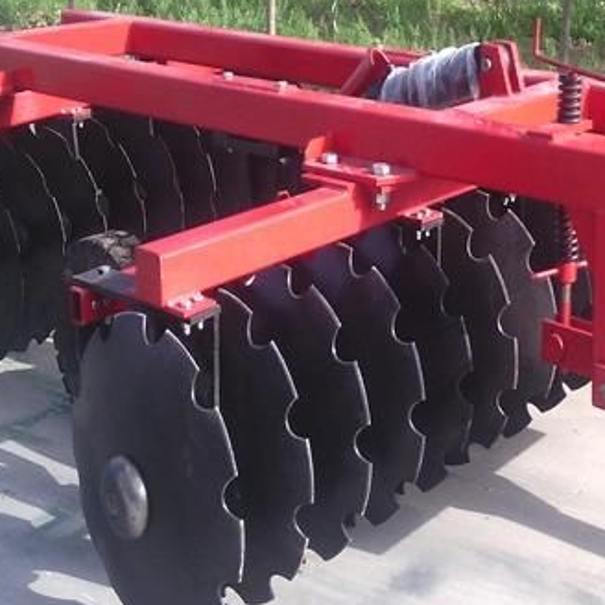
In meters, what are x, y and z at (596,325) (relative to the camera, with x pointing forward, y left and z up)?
(2.61, -0.59, -0.05)

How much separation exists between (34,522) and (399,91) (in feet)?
4.60

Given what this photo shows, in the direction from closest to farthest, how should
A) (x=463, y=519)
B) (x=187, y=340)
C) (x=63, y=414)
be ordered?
(x=187, y=340) < (x=463, y=519) < (x=63, y=414)

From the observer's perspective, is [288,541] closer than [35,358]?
Yes

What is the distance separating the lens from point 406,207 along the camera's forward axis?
282 cm

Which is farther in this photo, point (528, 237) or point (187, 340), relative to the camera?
point (528, 237)

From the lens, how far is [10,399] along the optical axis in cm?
402

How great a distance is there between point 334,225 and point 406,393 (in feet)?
1.56

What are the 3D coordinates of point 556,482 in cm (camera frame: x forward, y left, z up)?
(338, -65, -46)

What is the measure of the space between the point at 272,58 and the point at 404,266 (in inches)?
46.9

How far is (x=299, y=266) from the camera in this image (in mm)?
2893

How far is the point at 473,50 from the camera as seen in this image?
10.5 feet

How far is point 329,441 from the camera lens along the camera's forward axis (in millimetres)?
2793

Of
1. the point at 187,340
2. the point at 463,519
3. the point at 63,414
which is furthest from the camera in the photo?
the point at 63,414

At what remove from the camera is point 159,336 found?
2.63 metres

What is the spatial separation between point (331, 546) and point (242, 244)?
0.76 m

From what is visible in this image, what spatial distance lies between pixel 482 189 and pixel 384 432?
59 cm

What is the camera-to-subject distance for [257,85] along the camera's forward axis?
328 centimetres

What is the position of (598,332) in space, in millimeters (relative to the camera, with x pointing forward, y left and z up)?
(2610, -593, -62)

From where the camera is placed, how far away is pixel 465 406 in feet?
10.6

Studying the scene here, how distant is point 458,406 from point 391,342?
40cm

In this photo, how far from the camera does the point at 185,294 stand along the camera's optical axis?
8.09 ft

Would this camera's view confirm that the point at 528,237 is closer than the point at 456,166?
No
